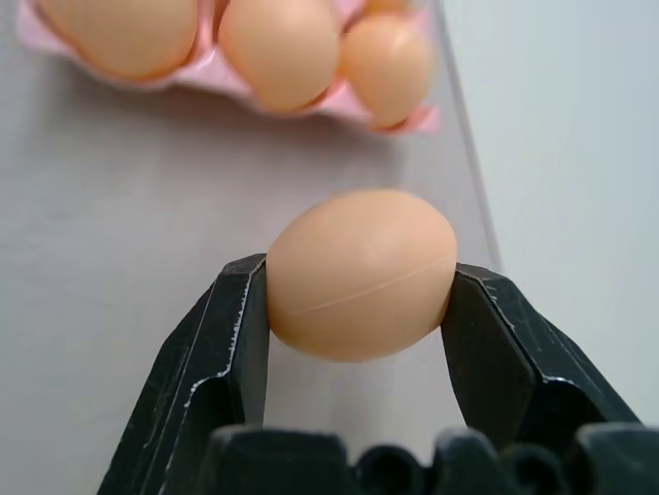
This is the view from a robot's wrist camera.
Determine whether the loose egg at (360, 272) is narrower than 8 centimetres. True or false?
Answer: True
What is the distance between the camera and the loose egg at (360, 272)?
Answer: 3.1 inches
